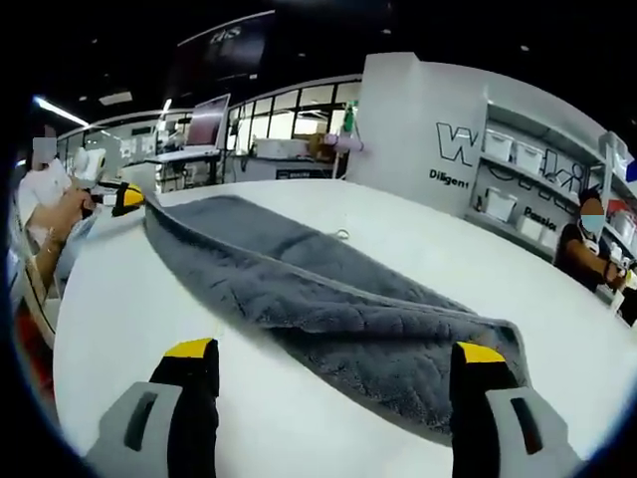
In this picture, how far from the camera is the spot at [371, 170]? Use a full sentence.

Along the camera's viewing axis, the spot at [371, 170] is 264.1 cm out.

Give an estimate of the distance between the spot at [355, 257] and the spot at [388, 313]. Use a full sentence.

The segment joining the spot at [355, 257] and the spot at [388, 313] has a length of 13.7 cm.

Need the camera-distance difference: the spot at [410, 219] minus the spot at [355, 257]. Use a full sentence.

Along the optical axis, the spot at [410, 219] is offset behind the spot at [355, 257] by 29.0 cm.

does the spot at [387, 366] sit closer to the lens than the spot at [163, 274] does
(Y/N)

Y

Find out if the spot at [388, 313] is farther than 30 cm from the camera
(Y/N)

N

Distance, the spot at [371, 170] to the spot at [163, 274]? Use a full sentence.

The vector from the spot at [371, 170] to the spot at [163, 274] has a length of 277.5 cm.

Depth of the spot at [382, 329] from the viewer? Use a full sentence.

The depth of the spot at [382, 329] is 17.2 cm.

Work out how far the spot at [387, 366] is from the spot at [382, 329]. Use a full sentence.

In the real scene, the spot at [387, 366] and the spot at [382, 329] are separated by 3.7 cm, point to point.

